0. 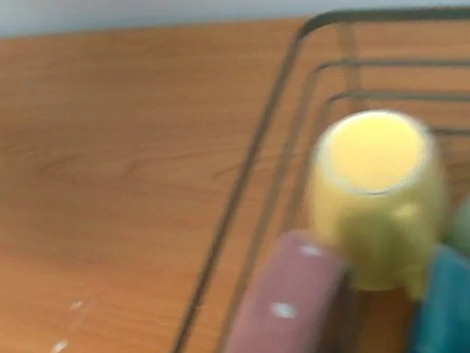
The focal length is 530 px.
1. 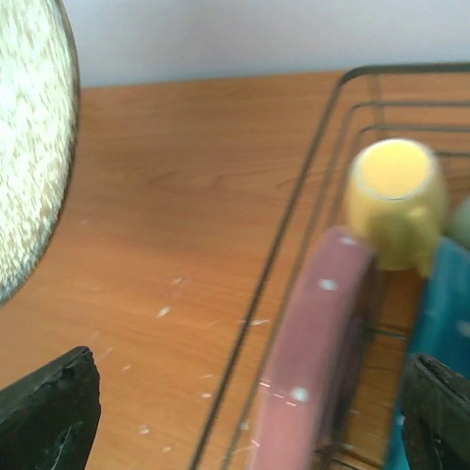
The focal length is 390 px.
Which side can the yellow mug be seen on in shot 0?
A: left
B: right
B
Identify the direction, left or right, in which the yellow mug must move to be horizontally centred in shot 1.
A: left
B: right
A
